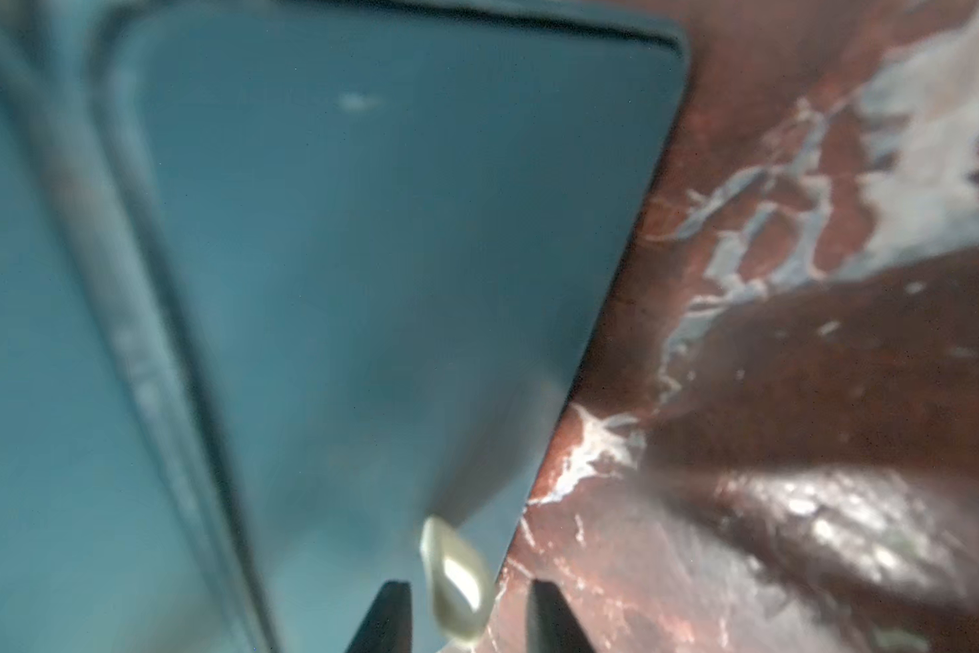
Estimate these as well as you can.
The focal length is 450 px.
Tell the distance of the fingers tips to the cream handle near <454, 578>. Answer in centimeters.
Estimated at 0.6 centimeters.
